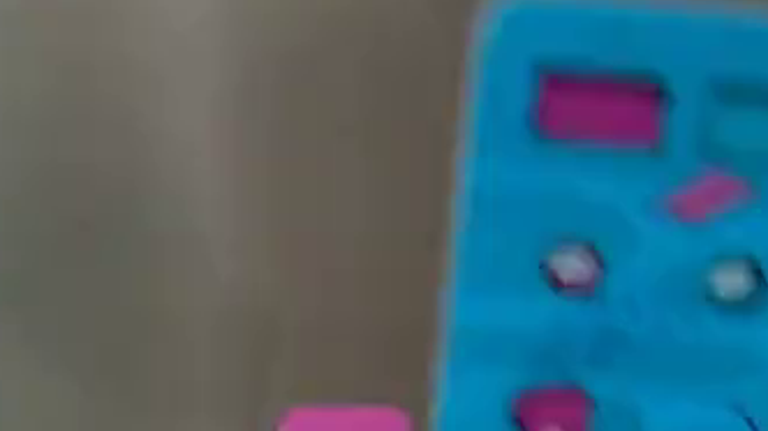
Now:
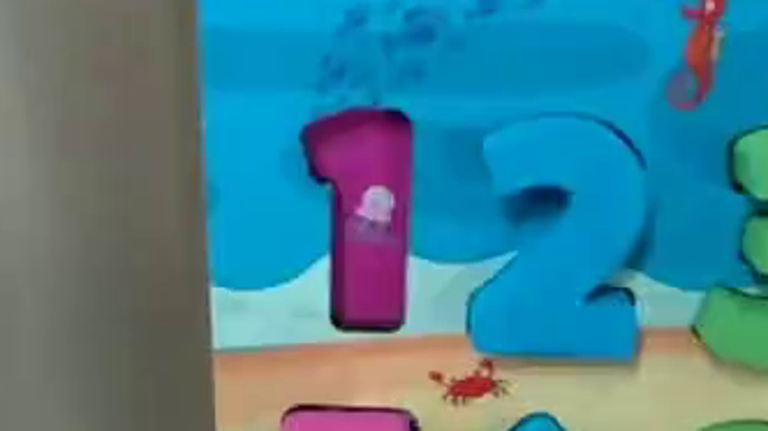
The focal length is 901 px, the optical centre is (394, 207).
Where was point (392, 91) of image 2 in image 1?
[579, 375]
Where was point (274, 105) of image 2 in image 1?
[493, 378]
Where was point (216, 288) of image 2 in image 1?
out of view
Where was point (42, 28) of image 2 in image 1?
[320, 304]
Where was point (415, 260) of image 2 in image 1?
out of view
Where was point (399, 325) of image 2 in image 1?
out of view
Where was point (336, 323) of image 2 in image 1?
out of view
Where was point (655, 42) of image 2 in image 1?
out of view
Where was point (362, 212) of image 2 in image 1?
out of view
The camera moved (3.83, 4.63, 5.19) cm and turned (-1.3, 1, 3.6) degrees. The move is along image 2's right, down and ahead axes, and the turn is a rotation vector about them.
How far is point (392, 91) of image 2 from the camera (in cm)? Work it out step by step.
In image 1: (579, 375)
Lens distortion: small
Corrected for the turn = (579, 375) rotated by (1.3, -1, -3.6) degrees = (571, 342)
Shift in y = 342 - 91 = 251 px
Pixels from centre = 342 - 207 = 135 px
Depth = (focal length * move down - pixels from centre * move ahead) / shift = (901 * 4.63 - 135 * 5.19) / 251 = (4171.63 - 700.65) / 251 = 3470.98 / 251 = 13.8 cm
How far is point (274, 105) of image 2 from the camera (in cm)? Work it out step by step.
In image 1: (493, 378)
Lens distortion: small
Corrected for the turn = (493, 378) rotated by (1.3, -1, -3.6) degrees = (487, 351)
Shift in y = 351 - 105 = 246 px
Pixels from centre = 351 - 207 = 144 px
Depth = (focal length * move down - pixels from centre * move ahead) / shift = (901 * 4.63 - 144 * 5.19) / 246 = (4171.63 - 747.36) / 246 = 3424.27 / 246 = 13.9 cm
